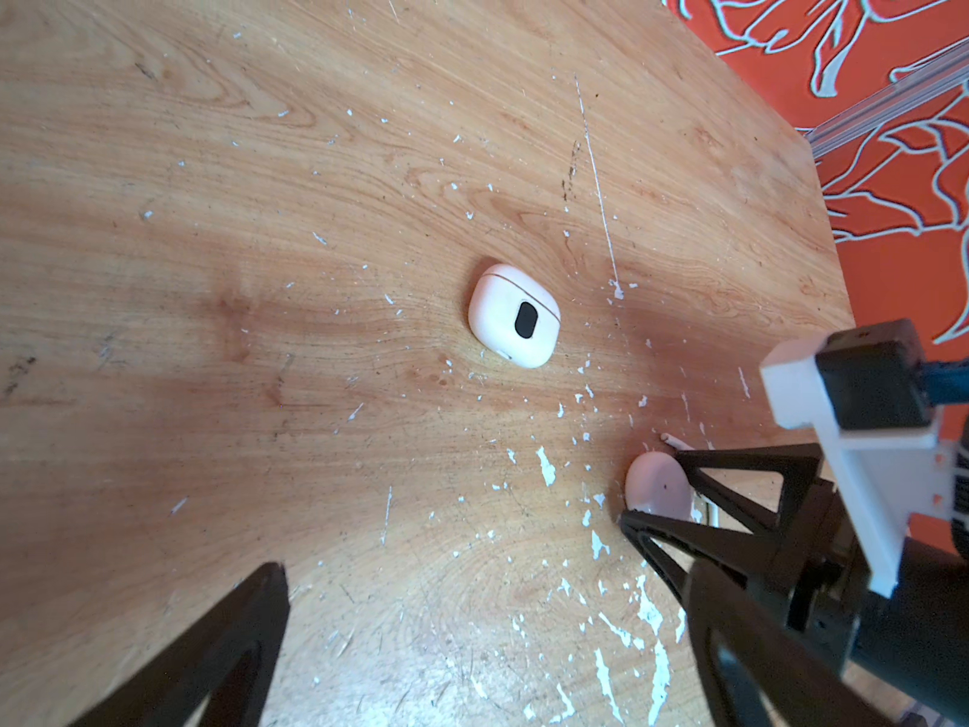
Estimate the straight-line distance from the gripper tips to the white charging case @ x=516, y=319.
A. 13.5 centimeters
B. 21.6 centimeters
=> A. 13.5 centimeters
